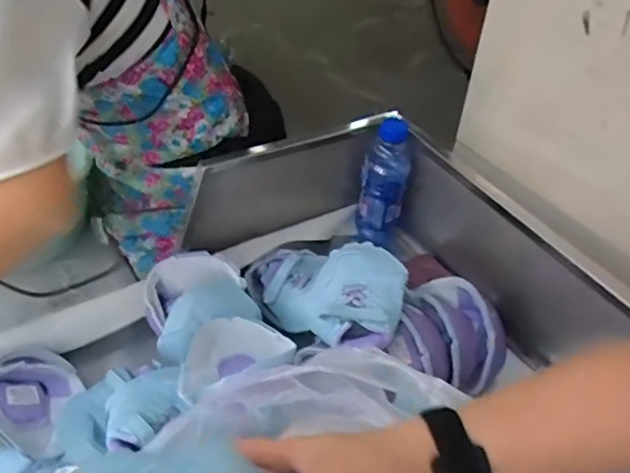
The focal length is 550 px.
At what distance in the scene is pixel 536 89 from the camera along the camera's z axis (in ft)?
2.121

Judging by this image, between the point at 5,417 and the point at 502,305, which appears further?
the point at 502,305

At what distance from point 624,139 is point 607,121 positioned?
25 millimetres

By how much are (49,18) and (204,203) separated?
0.314 metres

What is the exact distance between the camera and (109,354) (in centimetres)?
75.3

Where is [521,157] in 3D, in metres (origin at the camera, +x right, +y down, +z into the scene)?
(0.267, -0.102, 0.713)

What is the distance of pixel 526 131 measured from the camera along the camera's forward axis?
67.2cm

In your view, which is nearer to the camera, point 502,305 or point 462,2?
point 502,305

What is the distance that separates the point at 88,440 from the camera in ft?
1.949

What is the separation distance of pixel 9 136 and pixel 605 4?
23.77 inches

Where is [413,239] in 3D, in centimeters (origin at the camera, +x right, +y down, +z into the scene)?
(16.5, 0.5, 92.6)

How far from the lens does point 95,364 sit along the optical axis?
0.744 meters

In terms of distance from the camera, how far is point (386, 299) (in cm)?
63.7

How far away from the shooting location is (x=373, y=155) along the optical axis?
2.740ft

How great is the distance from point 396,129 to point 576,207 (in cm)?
26.0

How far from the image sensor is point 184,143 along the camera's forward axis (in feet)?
2.561

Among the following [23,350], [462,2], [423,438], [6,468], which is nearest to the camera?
[423,438]

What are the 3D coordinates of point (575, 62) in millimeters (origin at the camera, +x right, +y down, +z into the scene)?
(286, -192, 607)

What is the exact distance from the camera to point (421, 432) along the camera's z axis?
337mm

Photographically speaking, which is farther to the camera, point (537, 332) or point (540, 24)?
point (537, 332)

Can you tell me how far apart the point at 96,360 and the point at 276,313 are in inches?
9.88

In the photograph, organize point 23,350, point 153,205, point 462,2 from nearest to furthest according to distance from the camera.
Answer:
1. point 23,350
2. point 153,205
3. point 462,2

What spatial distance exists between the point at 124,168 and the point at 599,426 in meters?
0.703
